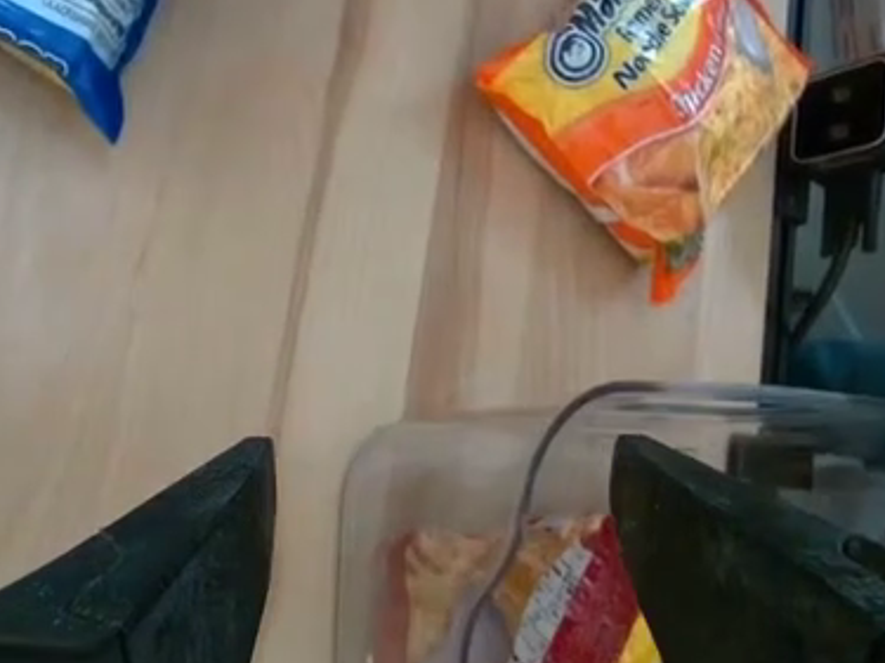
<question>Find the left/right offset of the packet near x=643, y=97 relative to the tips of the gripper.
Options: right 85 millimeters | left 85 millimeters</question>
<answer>right 85 millimeters</answer>
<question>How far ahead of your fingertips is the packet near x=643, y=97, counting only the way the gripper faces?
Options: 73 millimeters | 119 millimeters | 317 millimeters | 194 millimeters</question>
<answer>194 millimeters</answer>
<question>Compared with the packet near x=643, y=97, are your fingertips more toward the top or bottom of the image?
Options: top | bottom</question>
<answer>bottom</answer>
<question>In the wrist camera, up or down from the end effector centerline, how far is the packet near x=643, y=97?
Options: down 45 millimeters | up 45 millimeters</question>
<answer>up 45 millimeters</answer>
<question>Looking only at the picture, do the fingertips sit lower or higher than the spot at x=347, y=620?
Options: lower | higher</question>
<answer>higher</answer>
